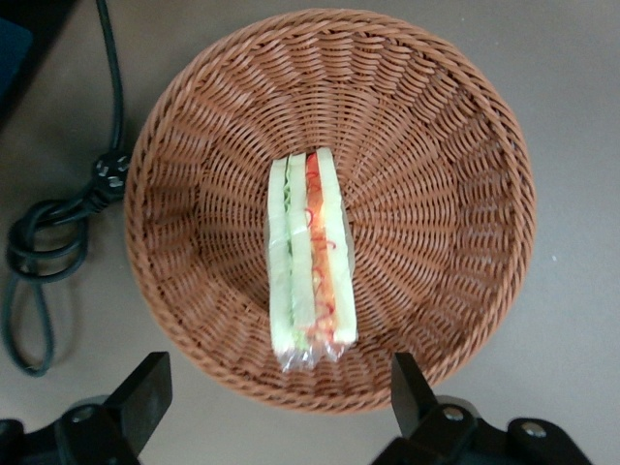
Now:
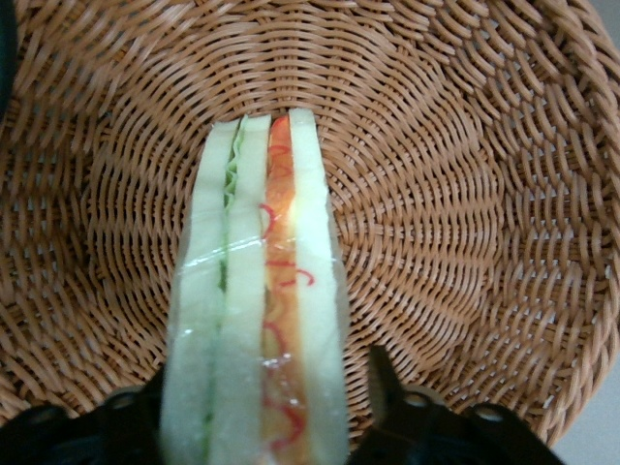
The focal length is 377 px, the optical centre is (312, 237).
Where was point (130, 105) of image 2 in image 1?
[219, 154]
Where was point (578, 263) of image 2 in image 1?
[500, 224]
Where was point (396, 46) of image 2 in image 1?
[378, 99]
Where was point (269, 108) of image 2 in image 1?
[303, 147]
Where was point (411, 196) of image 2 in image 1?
[395, 192]
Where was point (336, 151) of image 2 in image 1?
[347, 169]
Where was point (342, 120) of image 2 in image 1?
[348, 150]
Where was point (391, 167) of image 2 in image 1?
[381, 175]
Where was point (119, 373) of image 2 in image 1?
[227, 316]
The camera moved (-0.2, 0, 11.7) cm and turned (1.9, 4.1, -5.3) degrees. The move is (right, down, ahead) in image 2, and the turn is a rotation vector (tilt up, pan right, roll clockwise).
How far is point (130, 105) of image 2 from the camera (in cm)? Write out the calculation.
Same point in image 1: (219, 154)
Lens distortion: small
With the camera's turn undone = (219, 154) rotated by (-1.9, -4.1, 5.3) degrees = (198, 156)
Parallax in x = 198 - 130 = 68 px
Pixels from centre = 198 - 312 = -114 px
Depth = (focal length × move right - pixels from centre × move ahead) / parallax = (377 × (-0.2) - (-114) × 11.7) / 68 = (-75.4 - (-1333.8)) / 68 = 1258.4 / 68 = 18.5 cm
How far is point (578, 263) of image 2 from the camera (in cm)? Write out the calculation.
Same point in image 1: (500, 224)
Lens distortion: small
With the camera's turn undone = (500, 224) rotated by (-1.9, -4.1, 5.3) degrees = (467, 252)
Parallax in x = 467 - 578 = -111 px
Pixels from centre = 467 - 312 = 155 px
Depth = (focal length × move right - pixels from centre × move ahead) / parallax = (377 × (-0.2) - 155 × 11.7) / (-111) = (-75.4 - 1813.5) / (-111) = -1888.9 / (-111) = 17.0 cm
